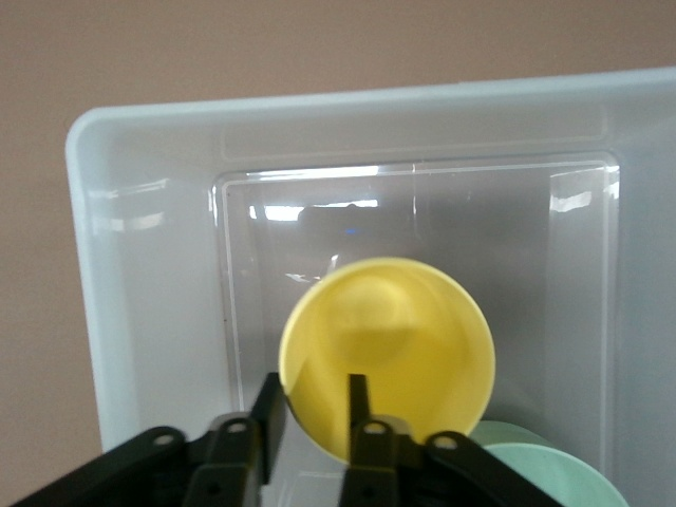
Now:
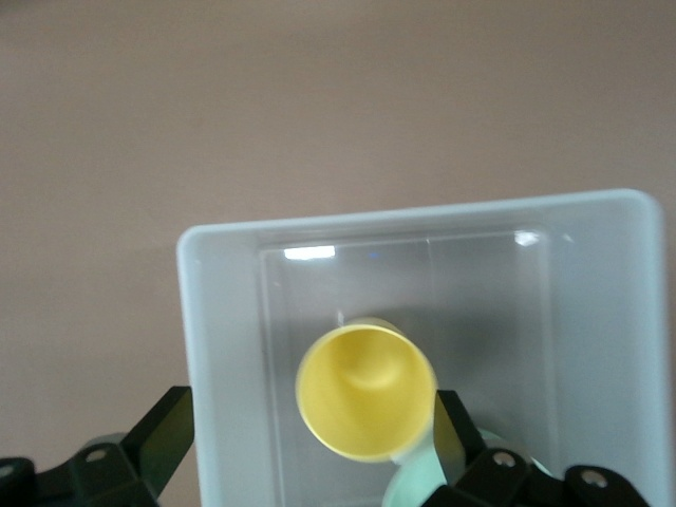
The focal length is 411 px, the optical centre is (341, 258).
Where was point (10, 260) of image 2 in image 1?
out of view
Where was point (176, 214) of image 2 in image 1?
hidden
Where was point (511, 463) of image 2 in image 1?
on the gripper
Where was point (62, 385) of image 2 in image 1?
out of view
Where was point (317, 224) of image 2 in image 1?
[301, 107]
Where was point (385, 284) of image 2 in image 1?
[390, 230]
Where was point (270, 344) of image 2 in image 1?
[234, 309]
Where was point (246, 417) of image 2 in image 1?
[198, 408]
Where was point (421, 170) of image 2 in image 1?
[446, 73]
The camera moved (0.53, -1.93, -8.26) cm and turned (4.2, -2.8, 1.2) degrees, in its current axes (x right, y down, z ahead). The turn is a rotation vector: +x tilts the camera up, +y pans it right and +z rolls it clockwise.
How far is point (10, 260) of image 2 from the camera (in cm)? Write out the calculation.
Match in image 1: out of view, so can't triangulate
Depth ≈ 34.3 cm
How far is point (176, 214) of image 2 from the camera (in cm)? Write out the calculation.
Match in image 1: hidden, so can't triangulate
Depth ≈ 32.7 cm
